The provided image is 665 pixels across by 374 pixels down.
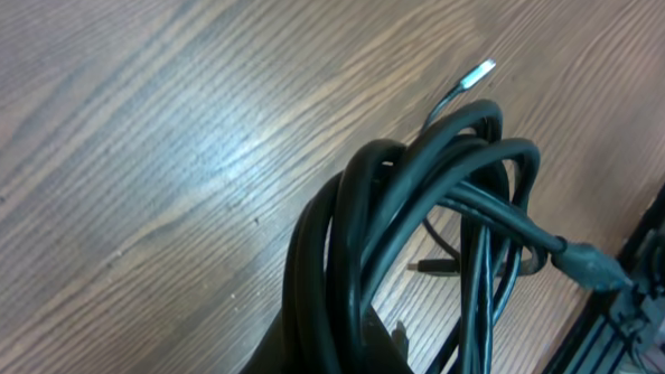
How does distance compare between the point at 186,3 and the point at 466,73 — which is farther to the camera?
the point at 466,73

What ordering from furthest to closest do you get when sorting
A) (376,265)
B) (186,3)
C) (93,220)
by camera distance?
1. (186,3)
2. (93,220)
3. (376,265)

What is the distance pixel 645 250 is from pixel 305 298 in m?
0.48

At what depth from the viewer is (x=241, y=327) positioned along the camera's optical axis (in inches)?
11.23

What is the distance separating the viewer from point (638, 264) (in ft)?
1.27

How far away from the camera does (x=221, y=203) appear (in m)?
0.29

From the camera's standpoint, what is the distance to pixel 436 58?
36.6 cm

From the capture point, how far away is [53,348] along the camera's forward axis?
9.71 inches

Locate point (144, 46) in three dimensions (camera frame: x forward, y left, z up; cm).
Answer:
(28.2, 14.6, 10.9)

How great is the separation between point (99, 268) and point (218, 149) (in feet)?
0.40

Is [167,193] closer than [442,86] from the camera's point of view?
Yes

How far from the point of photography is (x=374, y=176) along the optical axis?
0.263ft

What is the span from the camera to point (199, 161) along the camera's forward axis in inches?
11.30

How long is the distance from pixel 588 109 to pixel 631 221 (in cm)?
14.6

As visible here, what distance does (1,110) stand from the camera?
9.85 inches

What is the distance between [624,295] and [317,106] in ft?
1.25

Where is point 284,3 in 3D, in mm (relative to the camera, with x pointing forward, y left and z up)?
(321, 42, 162)

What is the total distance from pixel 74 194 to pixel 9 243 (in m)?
0.05

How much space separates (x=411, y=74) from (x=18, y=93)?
31.7 cm

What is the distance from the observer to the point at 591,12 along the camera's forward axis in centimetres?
44.6

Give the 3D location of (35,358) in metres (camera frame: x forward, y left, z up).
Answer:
(0.243, 0.199, -0.115)

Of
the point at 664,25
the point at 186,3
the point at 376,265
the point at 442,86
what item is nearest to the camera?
the point at 376,265

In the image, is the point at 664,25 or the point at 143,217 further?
the point at 664,25
